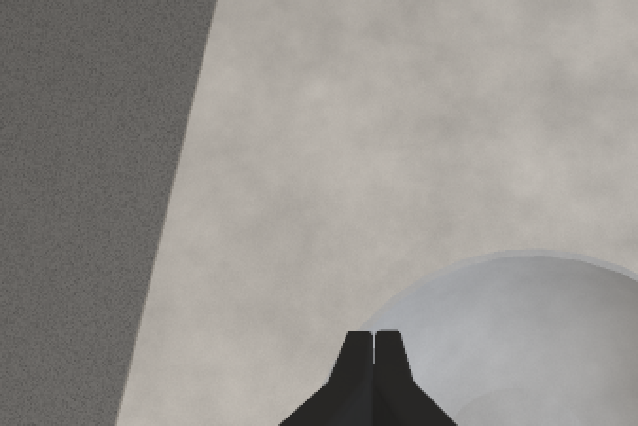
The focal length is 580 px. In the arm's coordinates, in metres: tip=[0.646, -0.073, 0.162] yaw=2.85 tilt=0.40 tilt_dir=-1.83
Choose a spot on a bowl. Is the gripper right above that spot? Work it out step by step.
Bowl: at (595, 398)
Spot straight below the gripper: (385, 367)
Gap right in the picture ≈ 0.103 m
Gap up in the picture ≈ -0.015 m
Picture right, in the arm's axes = (cos(yaw), sin(yaw)) = (cos(2.85), sin(2.85)) = (-0.958, 0.287)
Picture up, in the arm's axes = (-sin(yaw), cos(yaw)) = (-0.287, -0.958)
Move = gap right · picture right + gap up · picture up = 0.103 · (-0.958, 0.287) + (-0.015) · (-0.287, -0.958) = (-0.094, 0.044) m
New position = tip + move = (0.646, -0.073) + (-0.094, 0.044) = (0.552, -0.029) m
Distance to move = √((-0.094)² + 0.044²) = 0.104 m
Lined up (within 0.02 m)? 0.104 ≥ 0.02, so no
